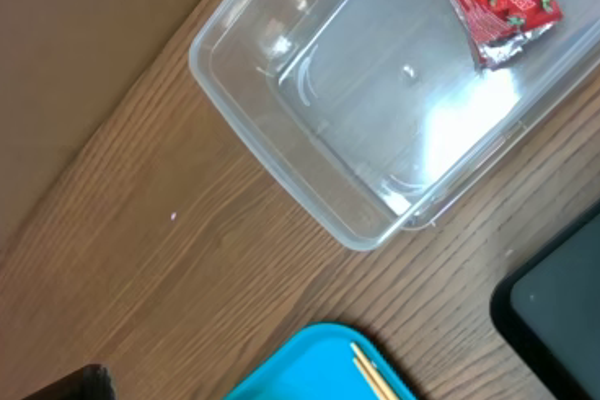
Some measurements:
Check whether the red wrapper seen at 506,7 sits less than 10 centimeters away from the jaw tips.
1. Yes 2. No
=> 2. No
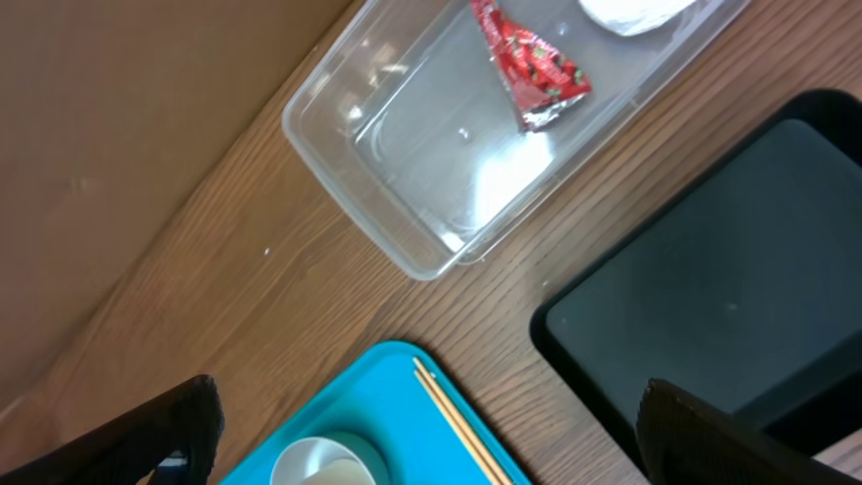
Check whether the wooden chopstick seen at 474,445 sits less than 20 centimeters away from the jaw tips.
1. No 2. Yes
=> 1. No
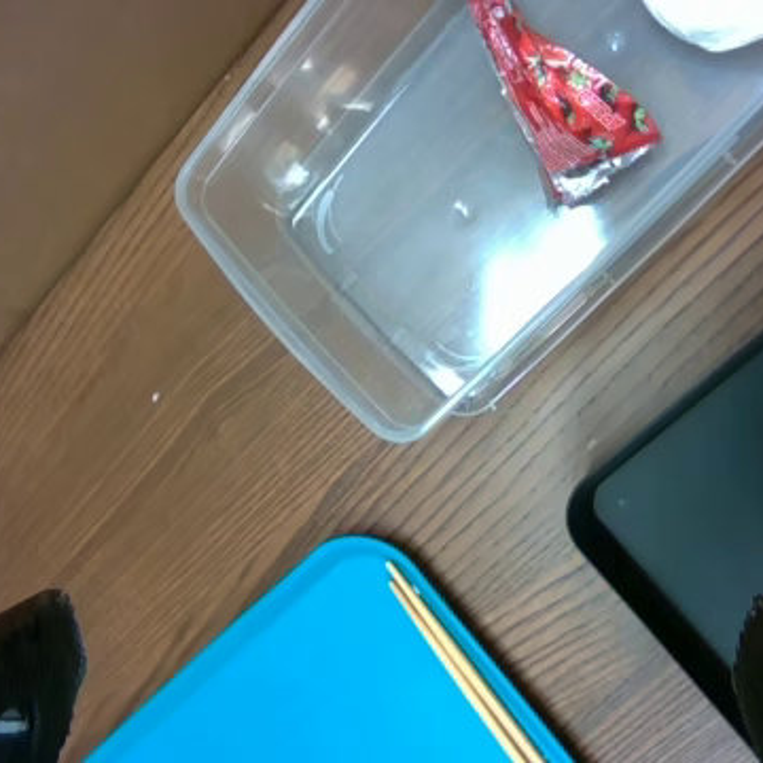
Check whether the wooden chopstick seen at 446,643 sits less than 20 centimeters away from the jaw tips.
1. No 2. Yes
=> 1. No
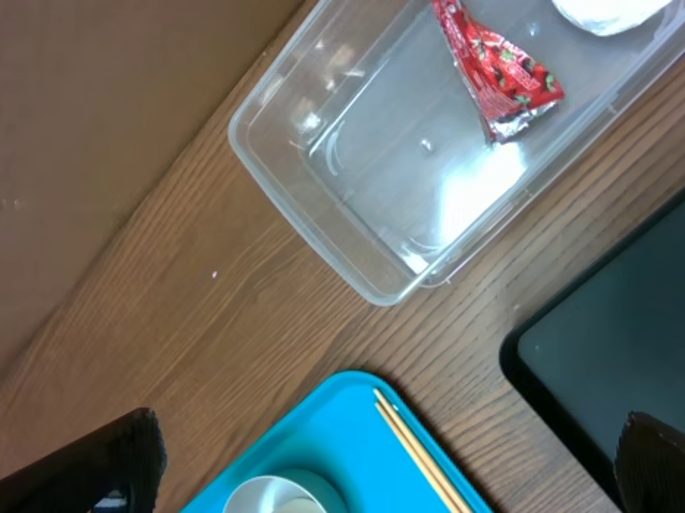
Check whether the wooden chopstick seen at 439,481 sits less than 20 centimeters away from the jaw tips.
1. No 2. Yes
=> 1. No
